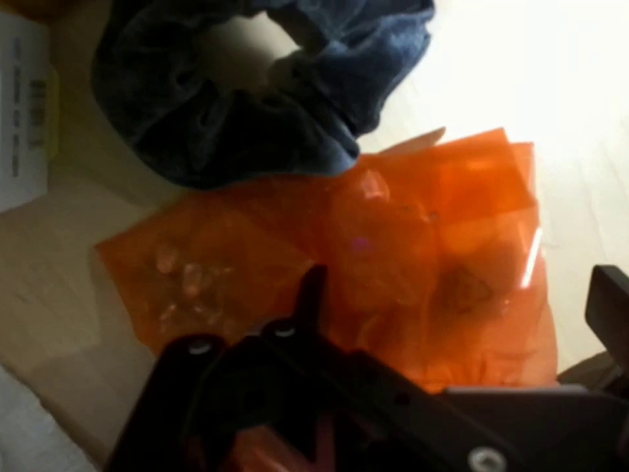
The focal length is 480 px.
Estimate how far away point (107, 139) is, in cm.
15.4
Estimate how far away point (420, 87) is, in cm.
16.8
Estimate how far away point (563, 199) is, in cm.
18.8
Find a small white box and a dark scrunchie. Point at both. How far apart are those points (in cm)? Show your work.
Small white box: pixel (2, 111), depth ≈ 11.9 cm
Dark scrunchie: pixel (381, 65), depth ≈ 13.9 cm
Difference across the image ≈ 9.6 cm
Depth difference = 13.9 - 11.9 = 2.0 cm
Distance = √(difference across the image² + depth difference²) = √(9.6² + 2.0²) = 9.8 cm
